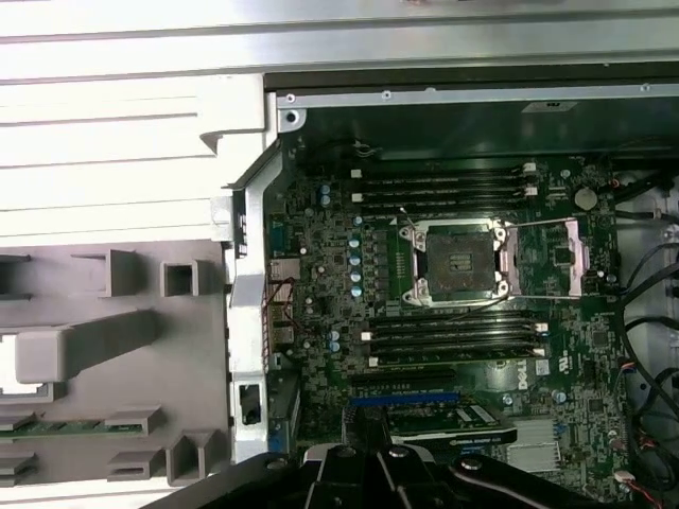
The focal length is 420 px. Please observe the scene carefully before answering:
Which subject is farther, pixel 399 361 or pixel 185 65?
pixel 185 65

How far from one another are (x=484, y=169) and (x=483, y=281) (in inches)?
3.85

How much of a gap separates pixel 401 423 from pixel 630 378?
0.23 metres

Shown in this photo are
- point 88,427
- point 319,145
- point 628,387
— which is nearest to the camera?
point 319,145

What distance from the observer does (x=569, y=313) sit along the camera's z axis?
365 mm

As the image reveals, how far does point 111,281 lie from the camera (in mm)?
335

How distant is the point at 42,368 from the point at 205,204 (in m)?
0.19

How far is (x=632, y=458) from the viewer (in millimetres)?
362

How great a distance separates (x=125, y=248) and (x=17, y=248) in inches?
3.79

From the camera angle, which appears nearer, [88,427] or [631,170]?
[88,427]

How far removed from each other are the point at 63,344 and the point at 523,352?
0.33m

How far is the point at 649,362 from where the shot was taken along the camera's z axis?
0.38 metres

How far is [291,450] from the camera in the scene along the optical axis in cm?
25.7

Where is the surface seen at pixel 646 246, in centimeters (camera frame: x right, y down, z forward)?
(28.6, -1.3, 38.5)

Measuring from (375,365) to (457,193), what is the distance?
0.16 m

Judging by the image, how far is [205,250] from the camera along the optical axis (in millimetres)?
375

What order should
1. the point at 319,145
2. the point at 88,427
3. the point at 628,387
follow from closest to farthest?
1. the point at 319,145
2. the point at 88,427
3. the point at 628,387

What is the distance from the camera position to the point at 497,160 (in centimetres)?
36.8

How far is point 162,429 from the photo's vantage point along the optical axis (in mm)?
368

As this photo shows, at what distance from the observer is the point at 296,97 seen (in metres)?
0.21

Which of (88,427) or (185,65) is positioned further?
(185,65)

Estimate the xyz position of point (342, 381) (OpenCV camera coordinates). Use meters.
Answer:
(0.003, 0.104, 0.360)

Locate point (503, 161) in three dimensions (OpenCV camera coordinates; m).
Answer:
(0.145, -0.087, 0.368)
